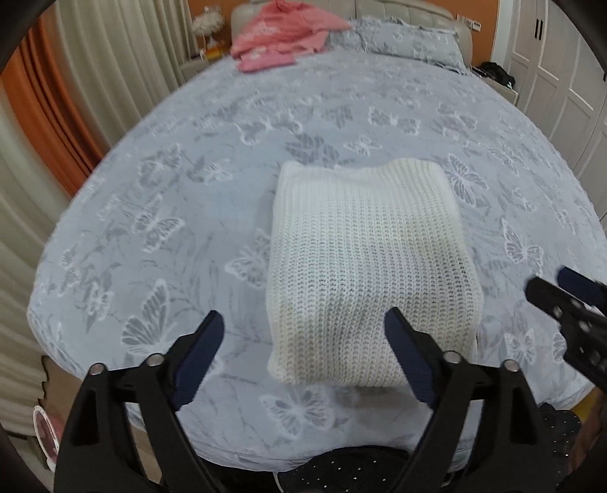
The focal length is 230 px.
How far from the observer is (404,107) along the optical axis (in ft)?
1.64

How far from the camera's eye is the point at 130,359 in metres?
0.21

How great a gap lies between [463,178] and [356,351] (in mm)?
371

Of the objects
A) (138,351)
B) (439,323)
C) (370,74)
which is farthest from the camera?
(370,74)

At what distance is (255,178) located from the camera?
1.184ft

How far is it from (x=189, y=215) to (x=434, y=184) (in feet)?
1.12

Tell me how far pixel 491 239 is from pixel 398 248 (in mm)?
215

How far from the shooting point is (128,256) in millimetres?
297

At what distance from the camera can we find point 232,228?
1.015 ft

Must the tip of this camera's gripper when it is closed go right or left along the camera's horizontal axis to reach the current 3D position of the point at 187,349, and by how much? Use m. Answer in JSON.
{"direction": "left", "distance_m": 0.043}

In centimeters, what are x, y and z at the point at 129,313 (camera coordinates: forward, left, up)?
(24.7, 23.9, -9.2)

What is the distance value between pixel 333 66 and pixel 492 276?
0.93 meters

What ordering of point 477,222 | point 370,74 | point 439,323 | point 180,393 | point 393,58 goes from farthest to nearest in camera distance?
point 393,58, point 370,74, point 477,222, point 439,323, point 180,393

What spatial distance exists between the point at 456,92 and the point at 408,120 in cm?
51.8

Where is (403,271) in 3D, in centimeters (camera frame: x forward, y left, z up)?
(18.3, -8.4, -2.1)

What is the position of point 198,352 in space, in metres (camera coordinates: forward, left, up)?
(0.081, 0.042, -0.043)

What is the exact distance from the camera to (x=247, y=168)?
0.38 m

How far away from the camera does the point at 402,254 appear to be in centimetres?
19.3

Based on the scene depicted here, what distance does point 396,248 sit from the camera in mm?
197

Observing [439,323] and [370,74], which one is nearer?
[439,323]

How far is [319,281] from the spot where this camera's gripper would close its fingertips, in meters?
0.06

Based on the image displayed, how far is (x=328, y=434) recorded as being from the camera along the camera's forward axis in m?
0.17

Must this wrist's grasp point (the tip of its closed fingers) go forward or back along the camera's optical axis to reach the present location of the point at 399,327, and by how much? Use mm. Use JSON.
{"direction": "back", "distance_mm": 36}

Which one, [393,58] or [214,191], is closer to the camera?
[214,191]

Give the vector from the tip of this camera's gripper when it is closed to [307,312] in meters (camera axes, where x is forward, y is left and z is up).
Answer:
(0.042, -0.004, -0.015)

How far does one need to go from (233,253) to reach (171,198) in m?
0.18

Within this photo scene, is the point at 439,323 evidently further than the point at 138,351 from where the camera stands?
No
